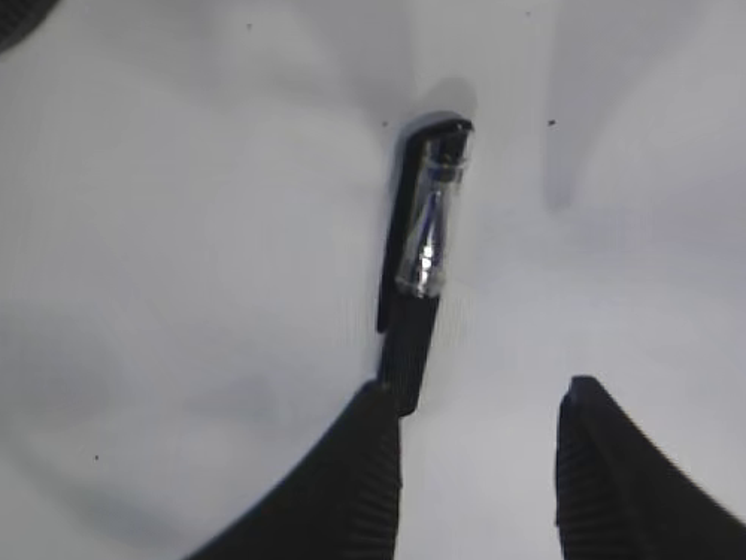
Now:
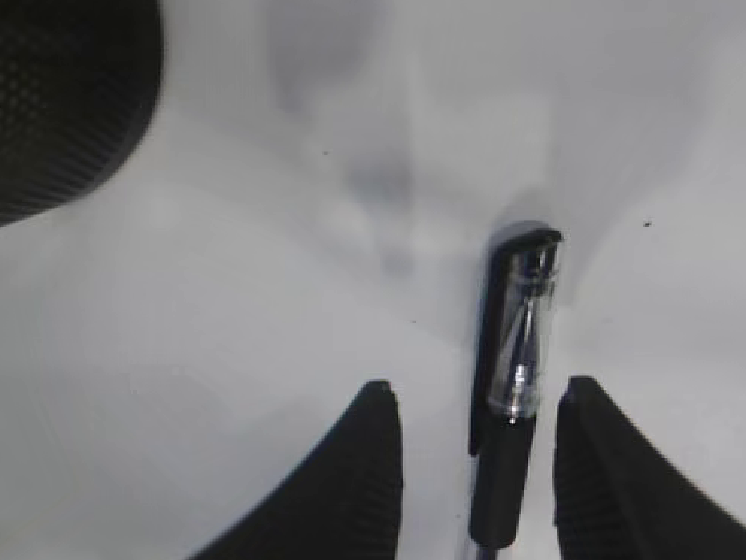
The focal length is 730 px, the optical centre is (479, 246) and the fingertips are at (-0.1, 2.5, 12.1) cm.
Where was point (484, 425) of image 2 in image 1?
[391, 304]
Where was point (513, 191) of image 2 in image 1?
[437, 80]
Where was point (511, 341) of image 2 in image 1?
[419, 223]
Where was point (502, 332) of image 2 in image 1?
[412, 213]
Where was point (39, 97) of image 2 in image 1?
out of view
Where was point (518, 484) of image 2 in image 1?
[420, 357]
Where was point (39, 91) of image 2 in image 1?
out of view
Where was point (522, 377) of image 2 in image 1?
[429, 258]
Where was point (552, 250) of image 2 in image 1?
[463, 138]
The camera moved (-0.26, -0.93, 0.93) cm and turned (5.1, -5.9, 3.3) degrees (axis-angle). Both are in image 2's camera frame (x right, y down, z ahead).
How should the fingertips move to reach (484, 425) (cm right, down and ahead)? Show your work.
Match in image 1: (391, 304)
Lens distortion: small
With the camera's turn undone = (391, 304) rotated by (-5.1, 5.9, -3.3) degrees = (471, 372)
Shift in y = 372 - 425 = -53 px
Pixels from centre = 372 - 246 = 126 px
Depth = (focal length * move down - pixels from centre * move ahead) / shift = (730 * (-0.93) - 126 * 0.93) / (-53) = (-678.9 - 117.18) / (-53) = -796.08 / (-53) = 15.0 cm
Right of the camera = (x - centre x) * depth / focal length = (484 - 479) * 15.0 / 730 = 0.1 cm
Down from the camera = (y - centre y) * depth / focal length = (425 - 246) * 15.0 / 730 = 3.7 cm
Offset = (right, down, depth) - fingertips = (0.1, 3.7, 15.0) - (-0.1, 2.5, 12.1) = (0.2, 1.2, 2.9) cm
Would closing now pinch that exact spot? no
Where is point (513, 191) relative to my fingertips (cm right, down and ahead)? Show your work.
Match in image 1: (437, 80)
Lens distortion: small
With the camera's turn undone = (437, 80) rotated by (-5.1, 5.9, -3.3) degrees = (505, 148)
Shift in y = 148 - 191 = -43 px
Pixels from centre = 148 - 246 = -98 px
Depth = (focal length * move down - pixels from centre * move ahead) / shift = (730 * (-0.93) - (-98) * 0.93) / (-43) = (-678.9 - (-91.14)) / (-43) = -587.76 / (-43) = 13.7 cm
Right of the camera = (x - centre x) * depth / focal length = (513 - 479) * 13.7 / 730 = 0.6 cm
Down from the camera = (y - centre y) * depth / focal length = (191 - 246) * 13.7 / 730 = -1.0 cm
Offset = (right, down, depth) - fingertips = (0.6, -1.0, 13.7) - (-0.1, 2.5, 12.1) = (0.7, -3.5, 1.6) cm
Would closing now pinch that exact spot? no
